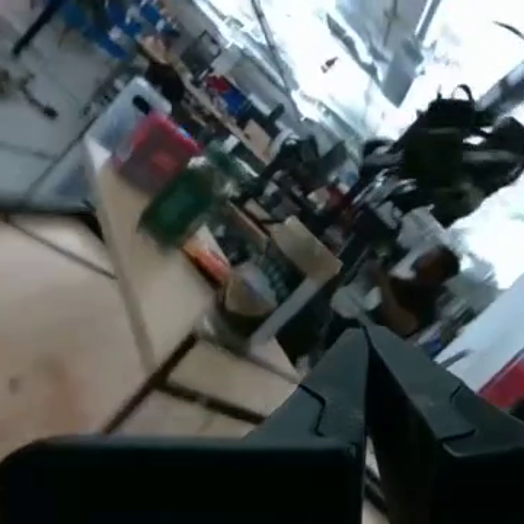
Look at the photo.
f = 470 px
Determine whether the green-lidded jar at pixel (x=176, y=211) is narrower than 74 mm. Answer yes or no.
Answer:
Yes
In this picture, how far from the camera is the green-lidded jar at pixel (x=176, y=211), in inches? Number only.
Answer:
17.0
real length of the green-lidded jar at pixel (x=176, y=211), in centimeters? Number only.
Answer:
10.2
